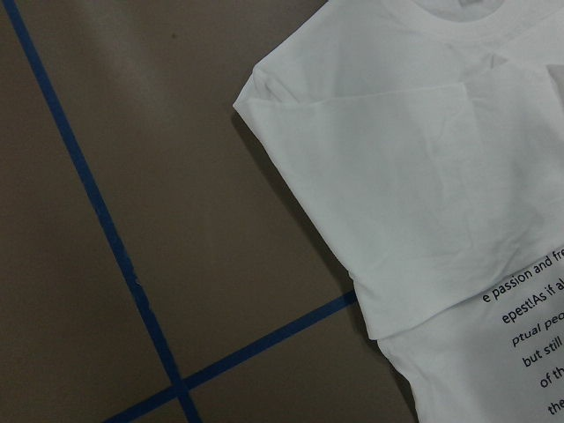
Checking: how far is the spot at (363, 280) from my camera right now in cm? Answer in JSON.
Answer: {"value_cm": 35.1}
What is the true 3D distance from the spot at (319, 136) to the spot at (254, 48) in cm? Answer in JSON.
Answer: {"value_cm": 10.5}
What's the distance from my viewpoint to the spot at (383, 44) in cm? Answer in JSON.
Answer: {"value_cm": 40.0}
depth of the spot at (319, 136)
[cm] Answer in JSON.
Answer: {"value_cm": 37.7}
what depth is the spot at (254, 48) at
[cm] Answer in JSON.
Answer: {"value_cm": 38.8}
Compute the norm of the vector from the spot at (383, 44) to the spot at (210, 167). [cm] Answer in JSON.
Answer: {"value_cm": 20.8}
So how far is the spot at (352, 47) from the spot at (363, 280) in cm? Answer in JSON.
Answer: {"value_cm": 22.3}
Estimate depth: the spot at (352, 47). [cm] Answer in JSON.
Answer: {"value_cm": 39.6}
